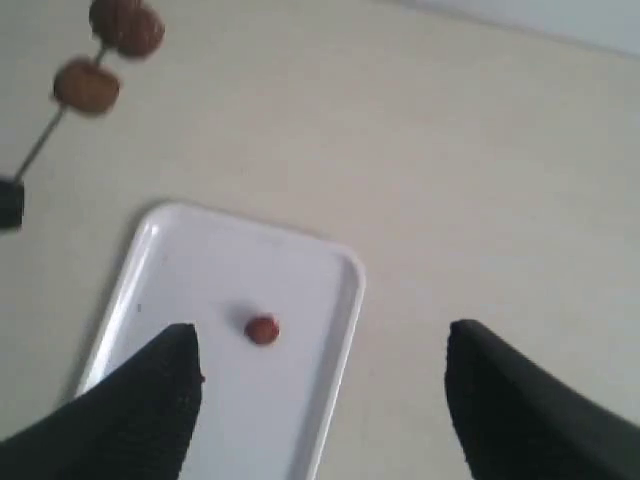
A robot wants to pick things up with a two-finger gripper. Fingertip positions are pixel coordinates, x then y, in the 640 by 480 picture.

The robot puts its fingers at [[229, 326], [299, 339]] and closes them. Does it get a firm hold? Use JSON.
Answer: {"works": true}

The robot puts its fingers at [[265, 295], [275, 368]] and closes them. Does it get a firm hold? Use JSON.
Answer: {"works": true}

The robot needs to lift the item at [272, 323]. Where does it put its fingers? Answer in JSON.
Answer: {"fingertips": [[261, 360], [270, 304]]}

